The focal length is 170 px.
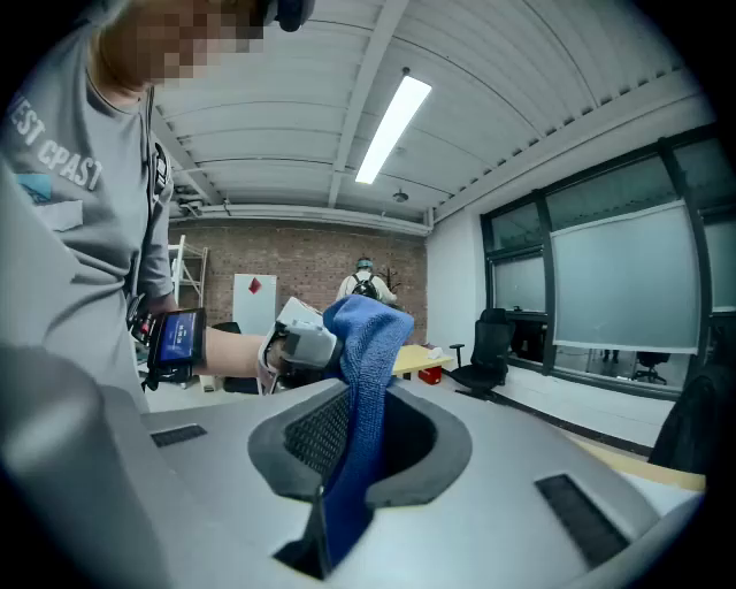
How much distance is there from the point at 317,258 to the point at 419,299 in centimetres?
204.3

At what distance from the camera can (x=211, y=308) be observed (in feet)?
7.43

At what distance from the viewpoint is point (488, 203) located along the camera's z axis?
2.04 metres

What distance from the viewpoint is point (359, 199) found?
2.77 meters

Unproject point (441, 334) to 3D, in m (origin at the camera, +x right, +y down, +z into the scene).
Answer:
(1.381, 0.731, 2.936)

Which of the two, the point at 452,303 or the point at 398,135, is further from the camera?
the point at 452,303

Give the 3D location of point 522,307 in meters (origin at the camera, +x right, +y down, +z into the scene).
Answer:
(2.099, 0.188, 1.834)

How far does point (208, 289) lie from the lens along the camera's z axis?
2.26 metres

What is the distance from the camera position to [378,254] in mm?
3109

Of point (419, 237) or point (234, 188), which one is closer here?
point (234, 188)

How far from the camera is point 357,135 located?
4.797 feet

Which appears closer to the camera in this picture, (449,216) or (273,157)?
(273,157)

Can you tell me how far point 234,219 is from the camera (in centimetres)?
241.2

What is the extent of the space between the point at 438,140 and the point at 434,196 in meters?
1.16

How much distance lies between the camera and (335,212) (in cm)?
246.9

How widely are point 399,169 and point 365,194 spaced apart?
2.564 feet

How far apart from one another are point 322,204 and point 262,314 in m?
2.14

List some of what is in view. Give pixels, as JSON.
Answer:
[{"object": "cloth", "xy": [362, 369]}]
